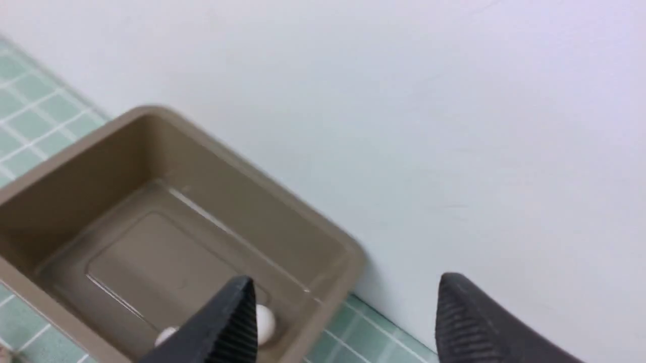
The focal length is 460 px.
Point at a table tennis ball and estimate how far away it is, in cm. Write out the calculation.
Position in the image: (265, 320)
Edges: (265, 306), (267, 341)
Size in the image = √((267 − 265)² + (341 − 306)²) = 35 px
Real size ≈ 3.2 cm
Depth = focal length × real size / size in the image = 460 × 3.2 / 35 = 42.1 cm
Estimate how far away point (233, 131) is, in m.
0.47
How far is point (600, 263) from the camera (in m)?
0.33
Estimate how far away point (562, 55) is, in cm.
25.4
